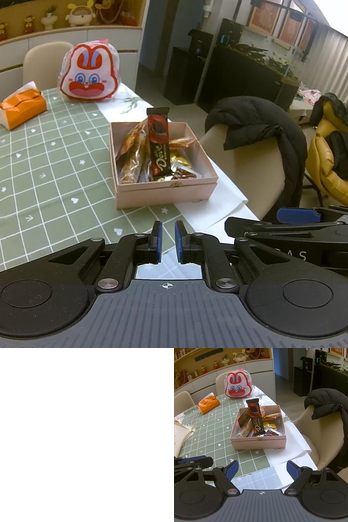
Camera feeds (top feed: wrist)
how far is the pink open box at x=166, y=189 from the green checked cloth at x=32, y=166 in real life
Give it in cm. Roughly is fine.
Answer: 32 centimetres
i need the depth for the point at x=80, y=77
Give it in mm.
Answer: 544 millimetres
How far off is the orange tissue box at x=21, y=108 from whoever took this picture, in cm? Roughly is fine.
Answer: 44 centimetres
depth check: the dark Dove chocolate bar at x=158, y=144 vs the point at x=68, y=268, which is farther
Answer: the dark Dove chocolate bar at x=158, y=144
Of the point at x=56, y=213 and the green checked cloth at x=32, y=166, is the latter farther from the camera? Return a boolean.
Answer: true
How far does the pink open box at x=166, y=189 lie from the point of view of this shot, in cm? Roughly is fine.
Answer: 36 centimetres
